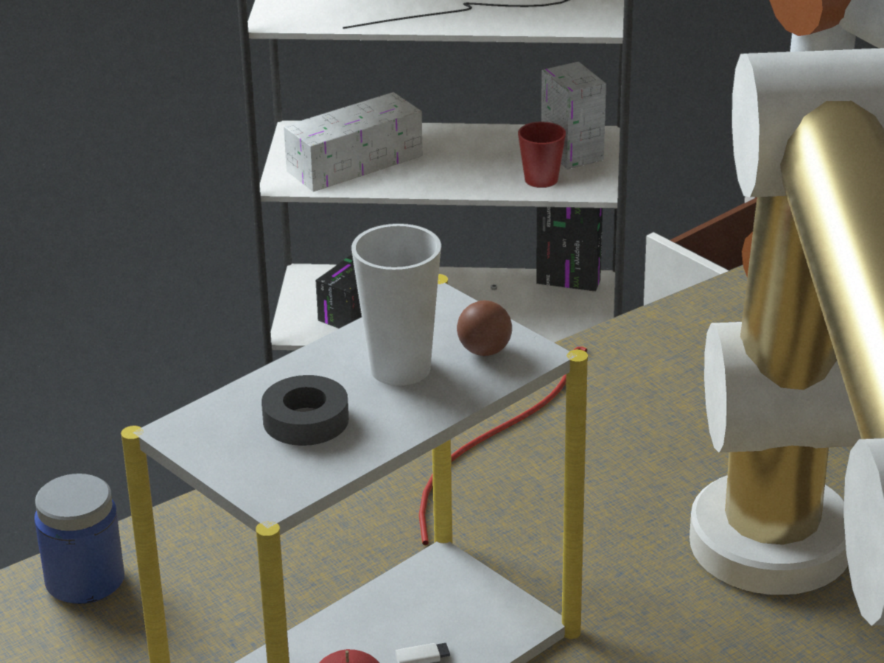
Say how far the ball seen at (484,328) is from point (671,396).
0.51 meters.
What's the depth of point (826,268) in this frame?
1.40 meters.
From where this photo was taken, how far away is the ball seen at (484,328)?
1.58 meters.
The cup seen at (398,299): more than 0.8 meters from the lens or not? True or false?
True.
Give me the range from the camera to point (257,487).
1.48 meters.
